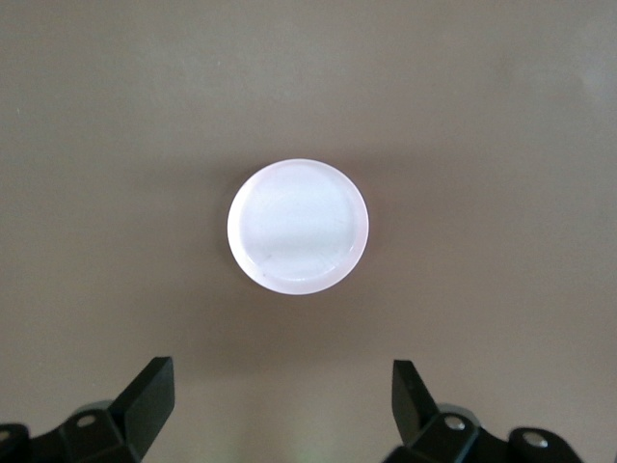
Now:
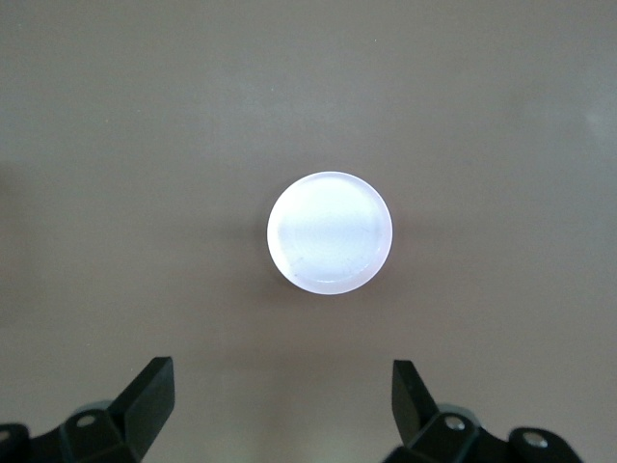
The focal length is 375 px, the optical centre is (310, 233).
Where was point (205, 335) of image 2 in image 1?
[171, 343]
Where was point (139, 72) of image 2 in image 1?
[50, 48]
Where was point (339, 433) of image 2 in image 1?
[323, 428]
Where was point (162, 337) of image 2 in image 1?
[123, 349]
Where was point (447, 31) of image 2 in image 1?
out of view
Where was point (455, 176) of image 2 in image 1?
[437, 154]
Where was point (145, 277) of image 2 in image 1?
[94, 288]
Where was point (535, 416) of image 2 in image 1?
[520, 394]
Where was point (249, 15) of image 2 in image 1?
out of view
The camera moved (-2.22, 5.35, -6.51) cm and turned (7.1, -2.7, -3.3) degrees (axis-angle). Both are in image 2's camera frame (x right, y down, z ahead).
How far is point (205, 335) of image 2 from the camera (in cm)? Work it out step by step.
Same point in image 1: (171, 343)
Lens distortion: small
Without the rotation = (171, 343) rotated by (-7.1, 2.7, 3.3) degrees = (178, 385)
Parallax in y = 385 - 335 = 50 px
Pixels from centre = 385 - 233 = 152 px
Depth = (focal length * move down - pixels from centre * move ahead) / parallax = (375 * 5.35 - 152 * (-6.51)) / 50 = (2006.25 - (-989.52)) / 50 = 2995.77 / 50 = 59.9 cm
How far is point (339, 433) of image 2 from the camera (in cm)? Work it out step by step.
Same point in image 1: (323, 428)
Lens distortion: small
Without the rotation = (323, 428) rotated by (-7.1, 2.7, 3.3) degrees = (329, 493)
Parallax in y = 493 - 433 = 60 px
Pixels from centre = 493 - 233 = 260 px
Depth = (focal length * move down - pixels from centre * move ahead) / parallax = (375 * 5.35 - 260 * (-6.51)) / 60 = (2006.25 - (-1692.6)) / 60 = 3698.85 / 60 = 61.6 cm
